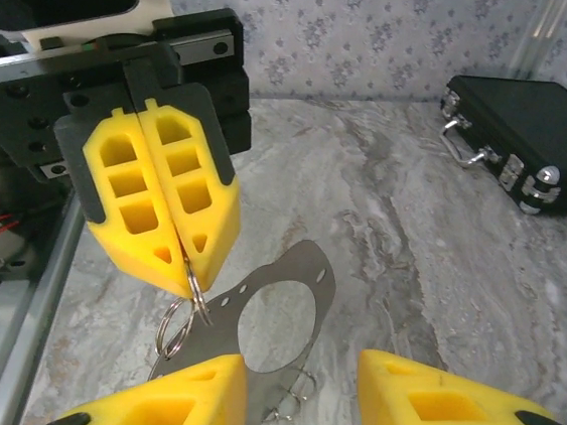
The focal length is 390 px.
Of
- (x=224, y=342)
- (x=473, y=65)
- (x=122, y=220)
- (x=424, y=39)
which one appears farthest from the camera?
(x=473, y=65)

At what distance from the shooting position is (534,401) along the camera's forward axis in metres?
0.28

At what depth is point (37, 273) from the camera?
0.34 metres

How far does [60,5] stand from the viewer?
0.407 ft

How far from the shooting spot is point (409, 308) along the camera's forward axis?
1.129 ft

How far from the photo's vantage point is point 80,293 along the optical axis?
1.086 feet

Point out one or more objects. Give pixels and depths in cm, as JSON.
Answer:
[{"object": "flat metal plate", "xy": [312, 283], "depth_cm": 35.9}]

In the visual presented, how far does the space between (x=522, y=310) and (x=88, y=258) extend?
15.81 inches

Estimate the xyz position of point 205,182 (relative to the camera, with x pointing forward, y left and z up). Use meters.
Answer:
(0.137, 0.027, 0.010)

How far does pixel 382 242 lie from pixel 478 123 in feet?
0.92

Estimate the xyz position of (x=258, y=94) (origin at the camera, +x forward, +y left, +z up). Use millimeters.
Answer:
(702, 44, 209)

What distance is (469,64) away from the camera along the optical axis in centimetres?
72.7

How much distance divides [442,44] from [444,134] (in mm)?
207

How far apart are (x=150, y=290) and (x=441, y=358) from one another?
24.8 cm

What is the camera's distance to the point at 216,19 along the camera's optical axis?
0.532ft

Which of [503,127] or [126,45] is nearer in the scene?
[126,45]

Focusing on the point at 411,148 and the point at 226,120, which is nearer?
the point at 226,120

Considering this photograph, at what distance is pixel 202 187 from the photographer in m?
0.14
